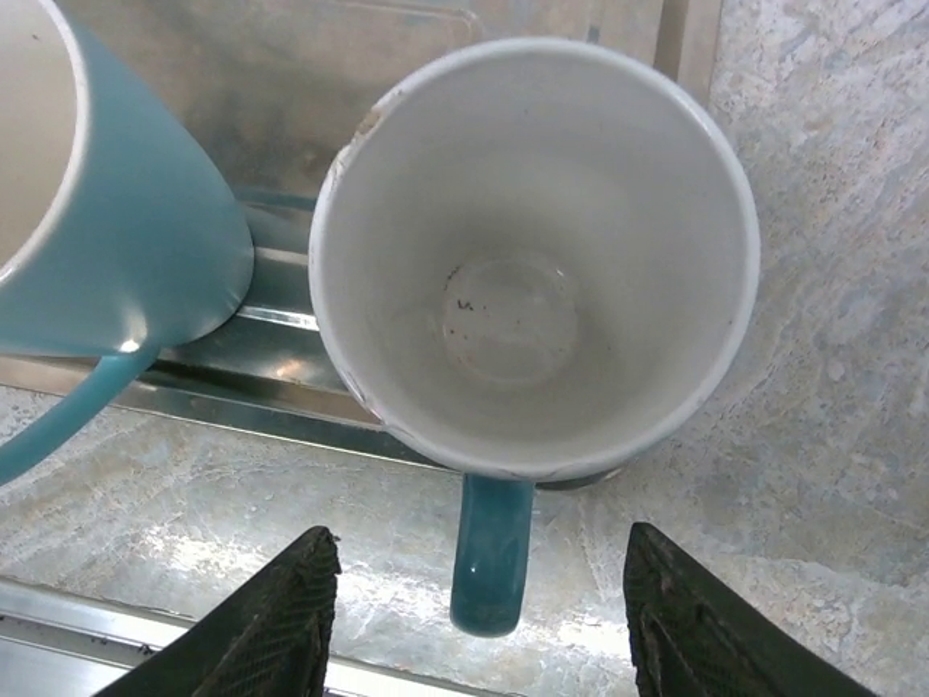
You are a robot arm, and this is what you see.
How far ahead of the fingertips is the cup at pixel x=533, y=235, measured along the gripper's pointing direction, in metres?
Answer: About 0.108 m
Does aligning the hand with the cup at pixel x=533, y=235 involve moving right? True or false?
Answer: True
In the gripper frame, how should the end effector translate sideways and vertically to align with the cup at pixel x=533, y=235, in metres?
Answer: Right 0.017 m, up 0.026 m
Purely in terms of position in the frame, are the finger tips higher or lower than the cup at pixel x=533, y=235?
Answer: Lower
